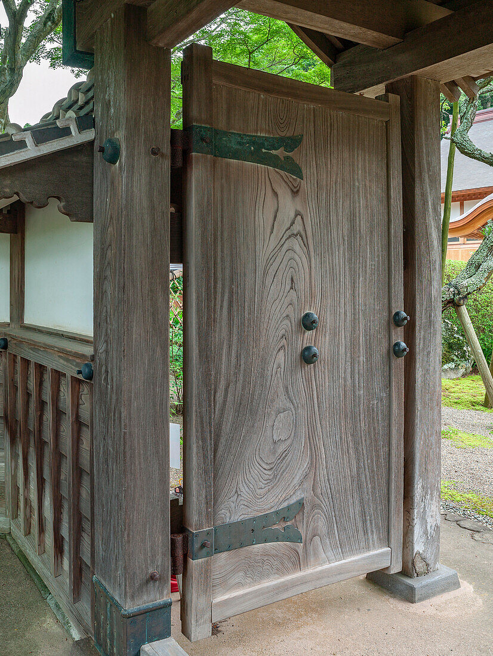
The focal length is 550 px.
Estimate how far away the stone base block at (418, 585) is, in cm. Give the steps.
Opposite edges: (368, 579), (456, 571)
Physical size: about 37.7 cm
Apparent size = sqrt((456 - 368)^2 + (579 - 571)^2) = 88 px
Depth = focal length * physical size / apparent size = 550 * 37.7 / 88 = 235.6 cm
